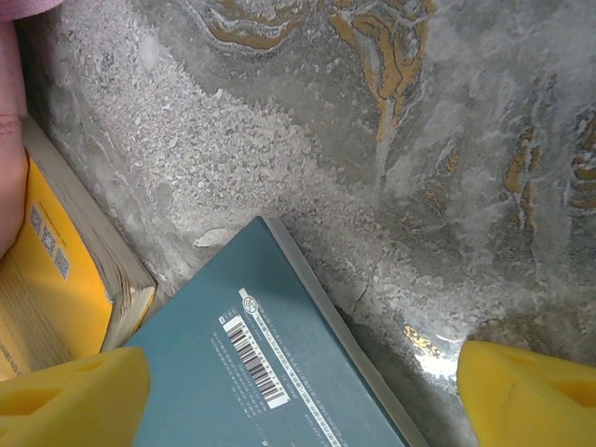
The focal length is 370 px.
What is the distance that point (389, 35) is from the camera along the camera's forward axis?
0.087 m

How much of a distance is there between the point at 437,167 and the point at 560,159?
24mm

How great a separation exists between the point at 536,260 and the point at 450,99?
0.134 ft

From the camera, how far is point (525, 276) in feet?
0.266

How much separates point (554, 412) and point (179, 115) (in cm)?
13.4

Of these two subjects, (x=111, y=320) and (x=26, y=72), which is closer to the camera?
(x=111, y=320)

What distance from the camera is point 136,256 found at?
16.7 centimetres

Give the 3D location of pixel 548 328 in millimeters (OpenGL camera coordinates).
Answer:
(56, -24, -81)

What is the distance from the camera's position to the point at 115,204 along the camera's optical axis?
16.9cm

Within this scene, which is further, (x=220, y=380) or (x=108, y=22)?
(x=108, y=22)

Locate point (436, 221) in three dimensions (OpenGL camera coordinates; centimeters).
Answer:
(3.4, 0.0, -9.0)

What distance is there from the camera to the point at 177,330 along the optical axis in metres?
0.133

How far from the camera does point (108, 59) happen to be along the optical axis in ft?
0.491

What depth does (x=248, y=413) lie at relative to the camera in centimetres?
12.0

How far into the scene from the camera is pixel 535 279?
8.0cm

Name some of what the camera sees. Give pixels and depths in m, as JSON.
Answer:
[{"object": "marble tabletop", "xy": [372, 139], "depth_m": 0.095}]

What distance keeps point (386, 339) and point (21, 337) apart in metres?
0.238

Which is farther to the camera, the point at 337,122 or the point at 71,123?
the point at 71,123
